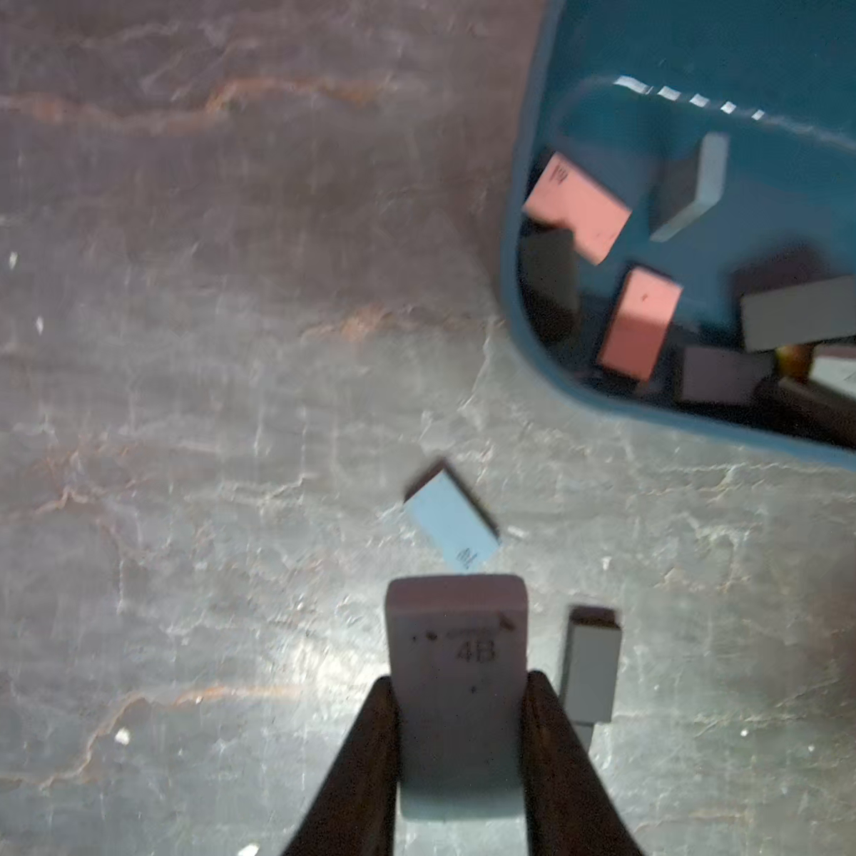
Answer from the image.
Operator: i need to know: does the grey eraser at (815, 310) go farther from the camera or closer to the camera when it's moved to the white eraser at (454, 619)?
Robot: Closer.
Operator: I'm trying to figure out the layout here. Is the white eraser at (454, 619) on the left or the right of the grey eraser at (815, 310) in the photo?
Robot: Left.
Operator: To put the grey eraser at (815, 310) where the blue-grey eraser at (444, 512) is, should it go right or left in the photo?
Robot: Left.
